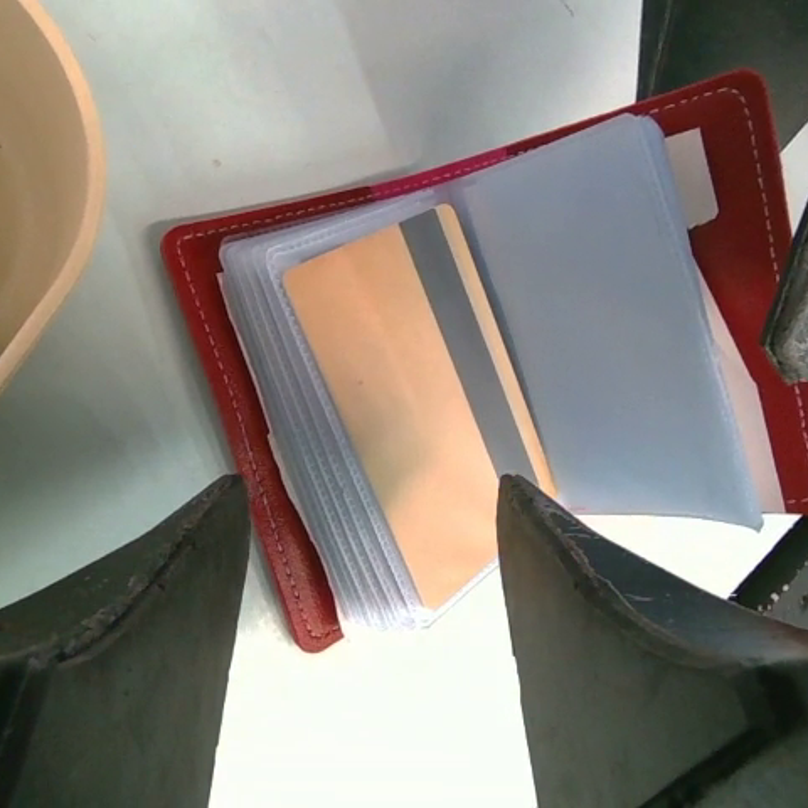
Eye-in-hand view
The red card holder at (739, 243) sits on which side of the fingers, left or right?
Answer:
right
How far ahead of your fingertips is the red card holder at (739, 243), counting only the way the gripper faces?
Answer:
42 mm
